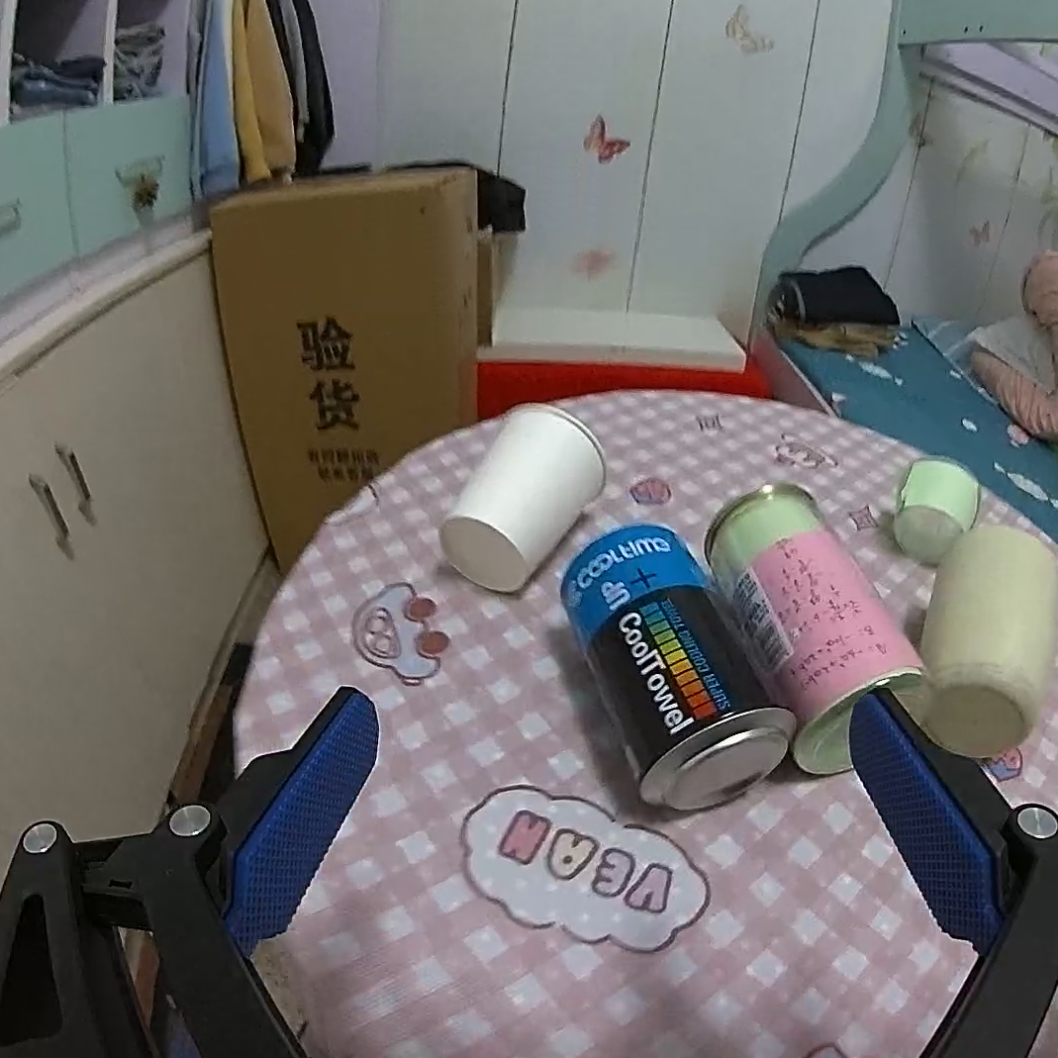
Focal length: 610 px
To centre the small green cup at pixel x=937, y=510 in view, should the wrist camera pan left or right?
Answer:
right
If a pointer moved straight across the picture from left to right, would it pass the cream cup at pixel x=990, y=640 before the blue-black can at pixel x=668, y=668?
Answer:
no
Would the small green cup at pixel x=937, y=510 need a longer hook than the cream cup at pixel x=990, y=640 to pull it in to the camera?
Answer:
yes
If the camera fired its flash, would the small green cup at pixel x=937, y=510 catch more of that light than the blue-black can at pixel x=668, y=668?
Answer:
no
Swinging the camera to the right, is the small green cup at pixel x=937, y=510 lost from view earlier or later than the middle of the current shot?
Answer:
later
